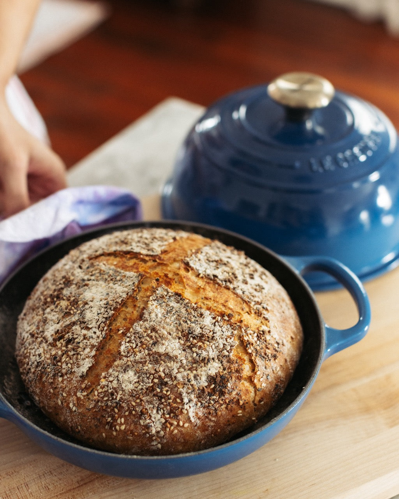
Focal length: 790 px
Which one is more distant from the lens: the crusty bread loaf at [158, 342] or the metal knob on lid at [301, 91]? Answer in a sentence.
Of the crusty bread loaf at [158, 342] and the metal knob on lid at [301, 91], the camera is farther from the metal knob on lid.
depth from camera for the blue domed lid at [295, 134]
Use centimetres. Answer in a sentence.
The camera sees the blue domed lid at [295, 134] at a depth of 73.3 centimetres.
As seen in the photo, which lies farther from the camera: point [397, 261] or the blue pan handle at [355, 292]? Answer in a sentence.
In this photo, of point [397, 261] and the blue pan handle at [355, 292], the more distant one is point [397, 261].
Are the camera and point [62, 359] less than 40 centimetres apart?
no
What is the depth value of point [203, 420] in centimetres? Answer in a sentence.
From where the picture was taken, point [203, 420] is about 56.5 centimetres away.
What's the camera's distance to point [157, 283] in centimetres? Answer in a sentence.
Judging by eye, point [157, 283] is 60.8 centimetres from the camera.
